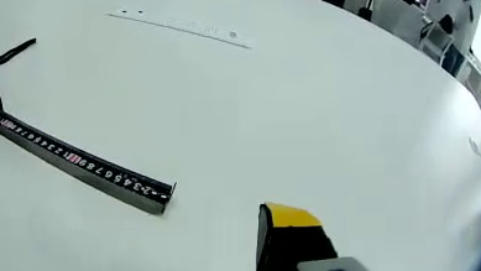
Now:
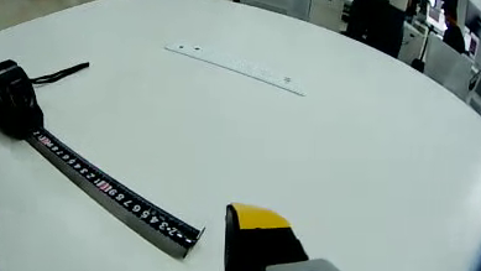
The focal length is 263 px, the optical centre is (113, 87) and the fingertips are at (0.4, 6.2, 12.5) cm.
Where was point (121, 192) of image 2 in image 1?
[91, 161]
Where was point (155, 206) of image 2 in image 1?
[126, 169]
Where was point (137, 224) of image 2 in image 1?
[112, 188]
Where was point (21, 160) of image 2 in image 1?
out of view
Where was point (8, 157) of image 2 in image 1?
out of view
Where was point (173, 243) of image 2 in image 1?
[149, 200]
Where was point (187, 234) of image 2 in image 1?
[161, 191]
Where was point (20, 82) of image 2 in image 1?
out of view
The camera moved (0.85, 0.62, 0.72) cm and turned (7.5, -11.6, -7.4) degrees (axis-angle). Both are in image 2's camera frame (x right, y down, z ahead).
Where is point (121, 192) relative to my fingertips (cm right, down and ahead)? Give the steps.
Match in image 1: (91, 161)
Lens distortion: too large to triangulate
Estimated depth ≈ 23.1 cm
Right of the camera ≈ 0.7 cm
Down from the camera ≈ 9.8 cm
Offset = (right, down, depth) - fingertips = (0.7, 9.8, 23.1) - (0.4, 6.2, 12.5) = (0.3, 3.6, 10.6) cm
Between the fingers? no
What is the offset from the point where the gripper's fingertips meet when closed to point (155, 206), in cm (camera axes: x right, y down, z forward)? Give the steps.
Match in image 1: (126, 169)
Lens distortion: too large to triangulate
Estimated depth ≈ 21.4 cm
Right of the camera ≈ 3.7 cm
Down from the camera ≈ 10.5 cm
Offset = (right, down, depth) - fingertips = (3.7, 10.5, 21.4) - (0.4, 6.2, 12.5) = (3.3, 4.3, 8.9) cm
Between the fingers? no
